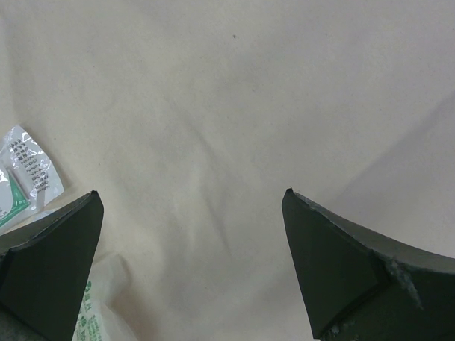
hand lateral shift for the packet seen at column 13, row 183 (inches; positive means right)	-5.1
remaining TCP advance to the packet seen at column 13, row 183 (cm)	5.3
